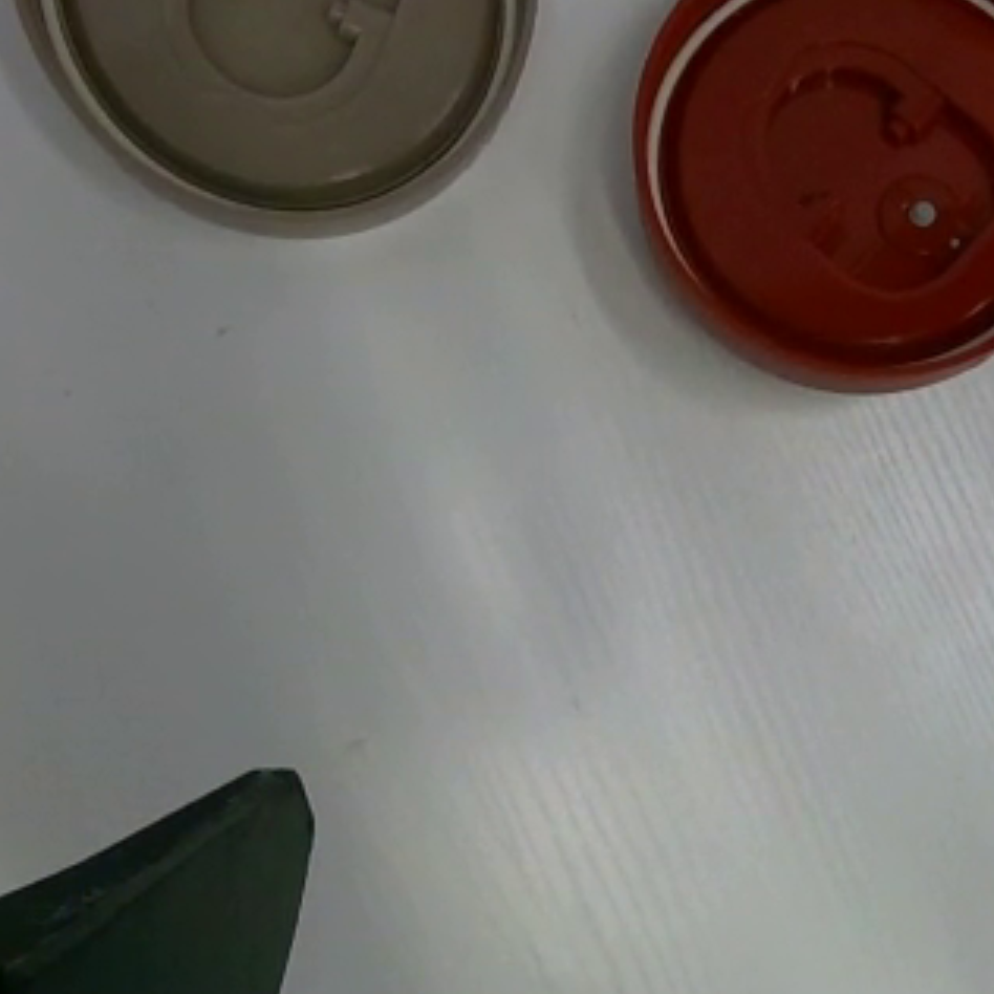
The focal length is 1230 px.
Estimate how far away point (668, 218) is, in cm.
30.4
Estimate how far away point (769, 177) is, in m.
0.305
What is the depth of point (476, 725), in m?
0.318
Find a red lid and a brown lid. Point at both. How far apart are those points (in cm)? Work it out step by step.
Red lid: pixel (872, 133), depth ≈ 30.8 cm
Brown lid: pixel (294, 48), depth ≈ 28.8 cm
Gap across the image ≈ 14.1 cm
Depth gap = 30.8 − 28.8 = 2.0 cm
Total distance = √(gap across the image² + depth gap²) = √(14.1² + 2.0²) = 14.2 cm
